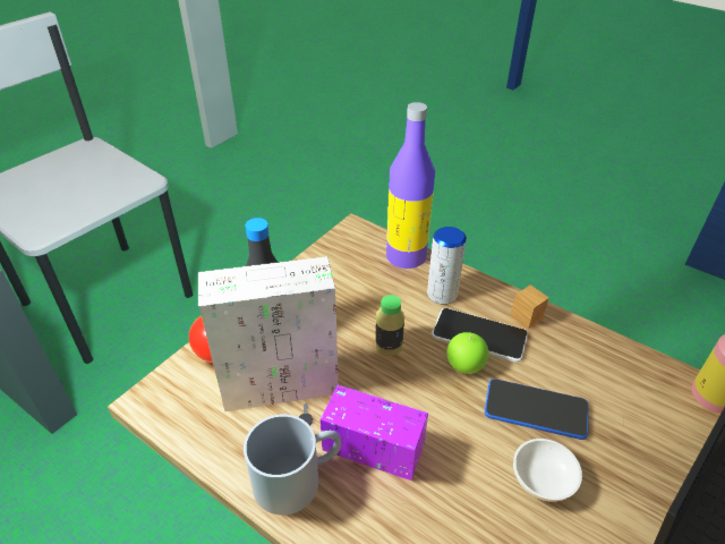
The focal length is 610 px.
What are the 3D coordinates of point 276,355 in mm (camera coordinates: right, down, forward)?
(-115, 112, 817)

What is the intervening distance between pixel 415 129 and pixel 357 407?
17.20 inches

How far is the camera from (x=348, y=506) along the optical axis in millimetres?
772

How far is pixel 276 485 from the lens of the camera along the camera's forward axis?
714 mm

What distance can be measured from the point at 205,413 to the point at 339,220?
160.0 cm

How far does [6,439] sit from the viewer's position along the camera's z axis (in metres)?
1.671

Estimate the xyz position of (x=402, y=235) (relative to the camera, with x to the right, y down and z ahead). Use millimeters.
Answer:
(70, -64, 1061)

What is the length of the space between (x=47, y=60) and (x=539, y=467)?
1.725m

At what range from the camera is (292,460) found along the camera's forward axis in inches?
32.07

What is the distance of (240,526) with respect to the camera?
149.2cm

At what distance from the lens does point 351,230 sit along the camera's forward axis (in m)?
1.193

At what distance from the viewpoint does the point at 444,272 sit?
989mm

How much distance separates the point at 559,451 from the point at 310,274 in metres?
0.408

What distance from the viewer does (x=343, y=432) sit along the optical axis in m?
0.781

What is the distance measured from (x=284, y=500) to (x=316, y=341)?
20.2cm

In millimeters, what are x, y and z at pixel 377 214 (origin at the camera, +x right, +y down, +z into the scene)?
(61, -231, 2446)

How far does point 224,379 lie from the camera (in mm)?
828
